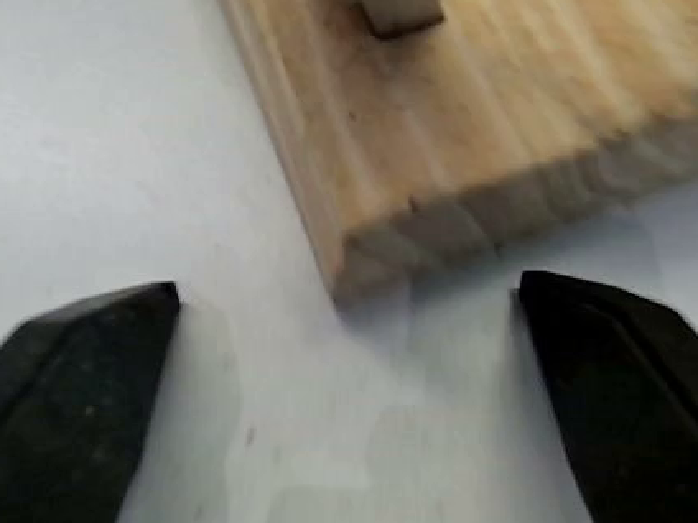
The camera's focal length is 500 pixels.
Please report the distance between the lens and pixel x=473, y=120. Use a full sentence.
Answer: From the lens, pixel x=473, y=120 is about 85 millimetres away.
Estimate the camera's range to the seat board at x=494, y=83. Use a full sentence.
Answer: From the viewpoint of this photo, the seat board at x=494, y=83 is 87 millimetres away.
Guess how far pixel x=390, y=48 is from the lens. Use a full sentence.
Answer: Pixel x=390, y=48 is at a depth of 90 millimetres.
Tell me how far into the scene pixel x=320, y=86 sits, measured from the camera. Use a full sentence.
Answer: Along the camera's viewing axis, pixel x=320, y=86 is 88 millimetres out.
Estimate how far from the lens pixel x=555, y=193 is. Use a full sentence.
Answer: The distance from the camera to pixel x=555, y=193 comes out to 94 millimetres.
